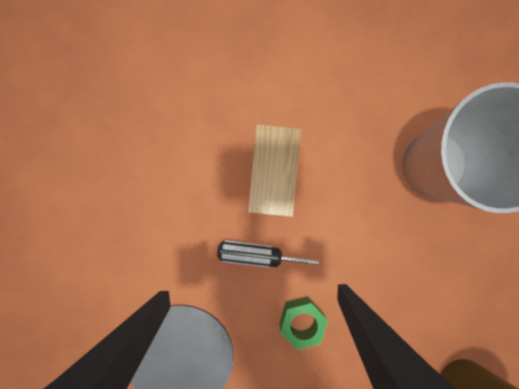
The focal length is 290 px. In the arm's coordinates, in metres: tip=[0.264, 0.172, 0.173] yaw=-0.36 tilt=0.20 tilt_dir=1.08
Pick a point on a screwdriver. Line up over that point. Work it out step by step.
Screwdriver: pixel (254, 254)
Going straight down, the gripper lands at: (257, 256)
Gap right in the picture: about -0.002 m
Gap up in the picture: about 0.002 m
Picture right, in the arm's axes = (cos(yaw), sin(yaw)) = (cos(-0.36), sin(-0.36)) = (0.936, -0.352)
Picture up, in the arm's axes = (-sin(yaw), cos(yaw)) = (0.352, 0.936)
Move = gap right * picture right + gap up * picture up = -0.002 * (0.936, -0.352) + 0.002 * (0.352, 0.936) = (-0.001, 0.003) m
Target = tip + move = (0.264, 0.172) + (-0.001, 0.003) = (0.263, 0.175) m
Length of the move = sqrt((-0.001)^2 + 0.003^2) = 0.003 m
Lined up to begin with (within 0.02 m)? 0.003 < 0.02, so yes
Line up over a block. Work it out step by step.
Block: pixel (274, 170)
Going straight down, the gripper lands at: (257, 256)
Gap right in the picture: about 0.017 m
Gap up in the picture: about 0.073 m
Picture right, in the arm's axes = (cos(yaw), sin(yaw)) = (cos(-0.36), sin(-0.36)) = (0.936, -0.352)
Picture up, in the arm's axes = (-sin(yaw), cos(yaw)) = (0.352, 0.936)
Move = gap right * picture right + gap up * picture up = 0.017 * (0.936, -0.352) + 0.073 * (0.352, 0.936) = (0.042, 0.062) m
Target = tip + move = (0.264, 0.172) + (0.042, 0.062) = (0.306, 0.234) m
Length of the move = sqrt(0.042^2 + 0.062^2) = 0.075 m
Lined up to begin with (within 0.02 m)? 0.075 >= 0.02, so no
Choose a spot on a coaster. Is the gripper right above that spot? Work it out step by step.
Coaster: pixel (185, 361)
Going straight down, the gripper lands at: (257, 256)
Gap right in the picture: about -0.072 m
Gap up in the picture: about -0.101 m
Picture right, in the arm's axes = (cos(yaw), sin(yaw)) = (cos(-0.36), sin(-0.36)) = (0.936, -0.352)
Picture up, in the arm's axes = (-sin(yaw), cos(yaw)) = (0.352, 0.936)
Move = gap right * picture right + gap up * picture up = -0.072 * (0.936, -0.352) + (-0.101) * (0.352, 0.936) = (-0.103, -0.069) m
Target = tip + move = (0.264, 0.172) + (-0.103, -0.069) = (0.161, 0.103) m
Length of the move = sqrt((-0.103)^2 + (-0.069)^2) = 0.124 m
Lined up (within 0.02 m)? 0.124 >= 0.02, so no
